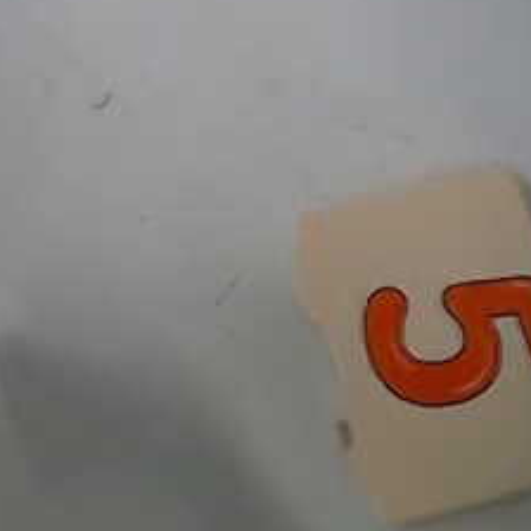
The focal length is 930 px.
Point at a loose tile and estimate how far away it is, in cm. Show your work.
Pixel: (453, 344)
Opposite edges: (406, 183), (494, 498)
Apparent size = √((494 - 406)² + (498 - 183)²) = 327 px
True size ≈ 3.7 cm
Distance from the camera = focal length · true size / apparent size = 930 · 3.7 / 327 = 10.5 cm
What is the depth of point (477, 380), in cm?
10.3
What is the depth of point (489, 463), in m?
0.100
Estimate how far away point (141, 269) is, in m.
0.110
